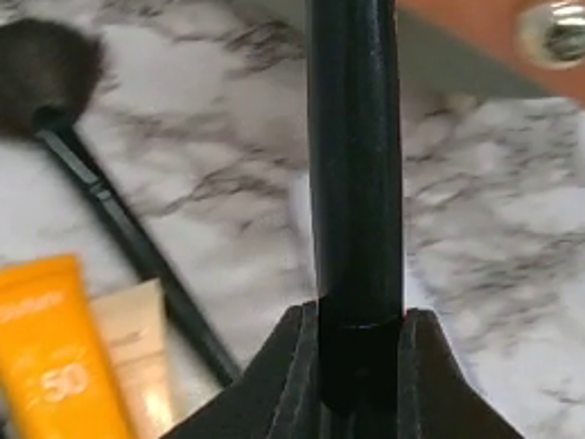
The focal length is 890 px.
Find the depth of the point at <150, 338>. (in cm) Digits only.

34.5

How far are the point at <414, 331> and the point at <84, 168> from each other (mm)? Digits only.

253

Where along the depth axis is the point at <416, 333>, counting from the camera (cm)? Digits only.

12.7

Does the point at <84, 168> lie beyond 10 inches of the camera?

yes

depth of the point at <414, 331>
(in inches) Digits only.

5.1

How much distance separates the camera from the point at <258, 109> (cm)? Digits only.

41.1

